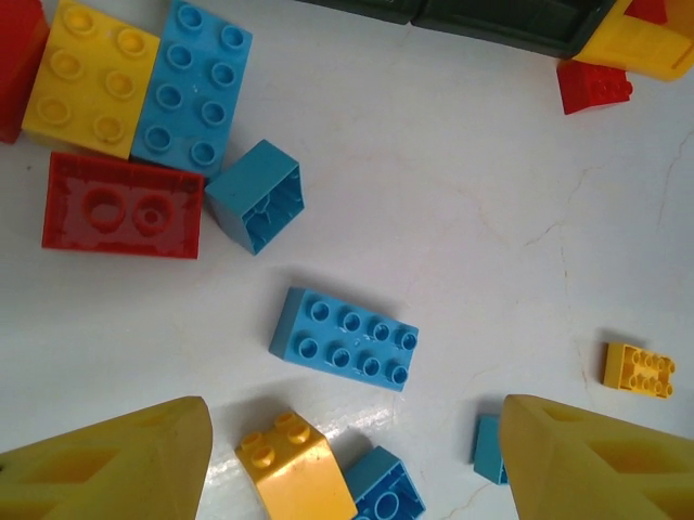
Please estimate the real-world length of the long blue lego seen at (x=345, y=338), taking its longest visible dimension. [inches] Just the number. 2.6
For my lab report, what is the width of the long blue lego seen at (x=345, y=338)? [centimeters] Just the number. 3.1
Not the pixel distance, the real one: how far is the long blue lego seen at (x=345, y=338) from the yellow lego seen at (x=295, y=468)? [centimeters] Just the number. 5.5
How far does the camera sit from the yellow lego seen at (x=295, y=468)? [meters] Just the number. 0.162
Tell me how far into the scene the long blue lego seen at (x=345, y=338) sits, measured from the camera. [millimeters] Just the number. 188
